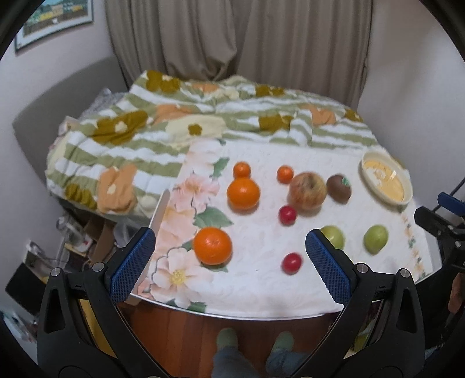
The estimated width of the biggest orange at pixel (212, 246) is 5.8 cm.
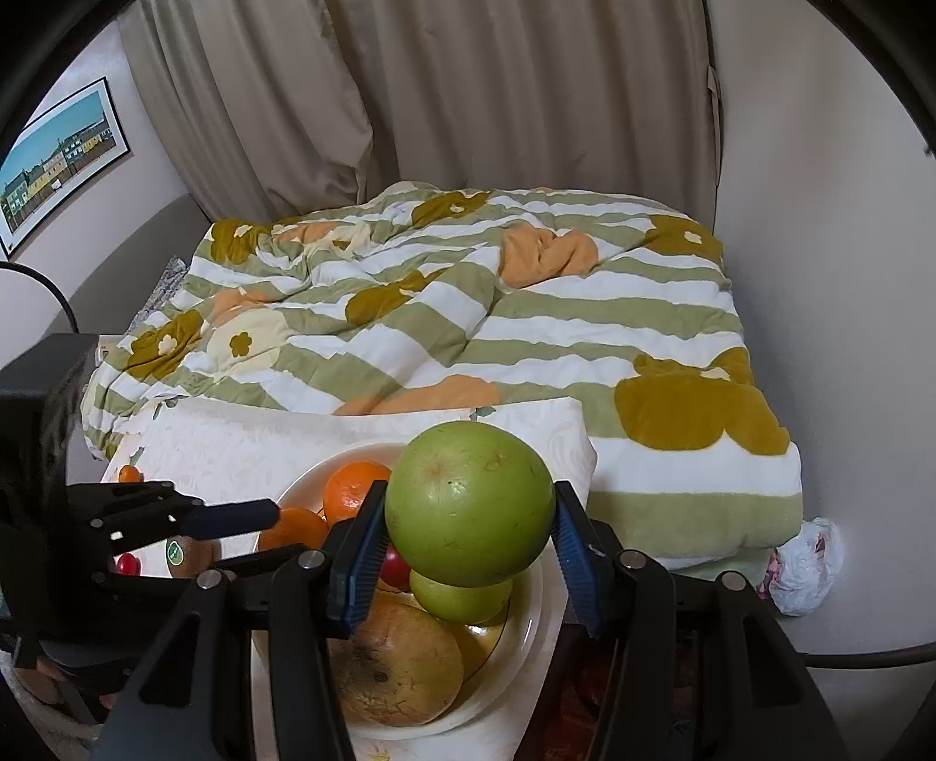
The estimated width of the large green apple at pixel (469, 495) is 4.7 cm.
